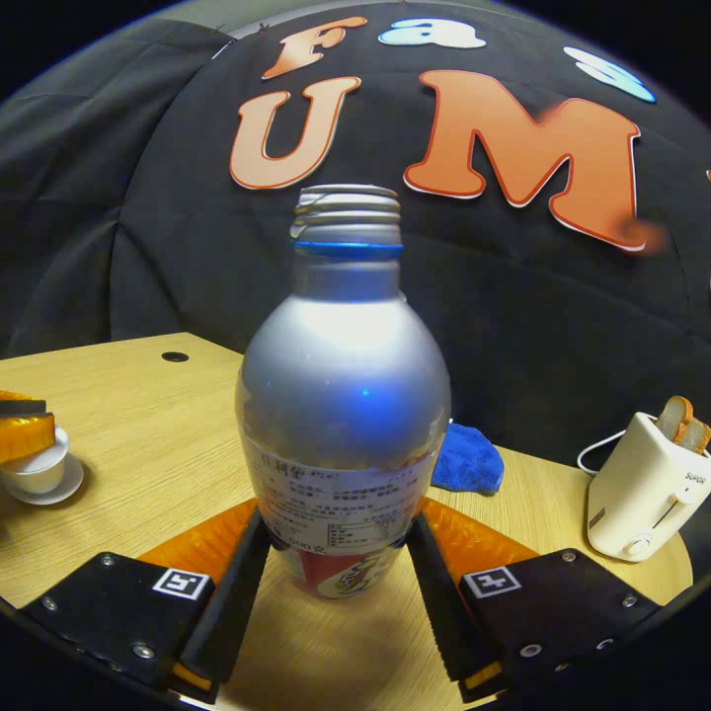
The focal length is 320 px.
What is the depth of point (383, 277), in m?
0.074
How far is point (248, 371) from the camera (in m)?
0.079
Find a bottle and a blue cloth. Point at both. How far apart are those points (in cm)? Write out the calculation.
Bottle: pixel (343, 386), depth ≈ 6.8 cm
Blue cloth: pixel (470, 462), depth ≈ 31.3 cm
Offset in the image plane ≈ 18.9 cm
Depth offset = 31.3 - 6.8 = 24.5 cm
Distance = sqrt(offset in the image plane^2 + depth offset^2) = sqrt(18.9^2 + 24.5^2) = 30.9 cm
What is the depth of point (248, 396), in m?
0.077
